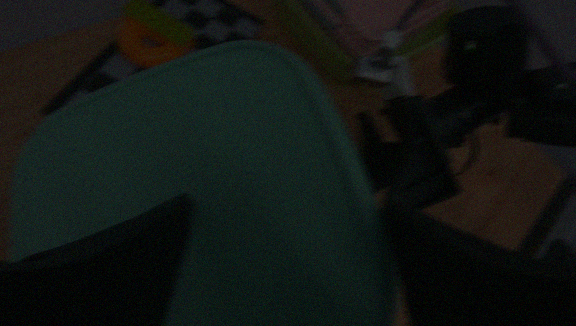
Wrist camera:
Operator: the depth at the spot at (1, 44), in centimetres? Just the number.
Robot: 42.6
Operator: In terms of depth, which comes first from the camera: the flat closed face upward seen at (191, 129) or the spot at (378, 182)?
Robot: flat closed face upward seen at (191, 129)
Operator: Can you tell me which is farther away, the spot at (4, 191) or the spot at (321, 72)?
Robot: spot at (321, 72)
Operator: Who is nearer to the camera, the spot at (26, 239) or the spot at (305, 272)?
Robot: spot at (305, 272)
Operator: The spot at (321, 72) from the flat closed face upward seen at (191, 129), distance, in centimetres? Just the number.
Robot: 46.3
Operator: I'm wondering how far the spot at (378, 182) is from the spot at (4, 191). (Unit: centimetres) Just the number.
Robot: 44.8
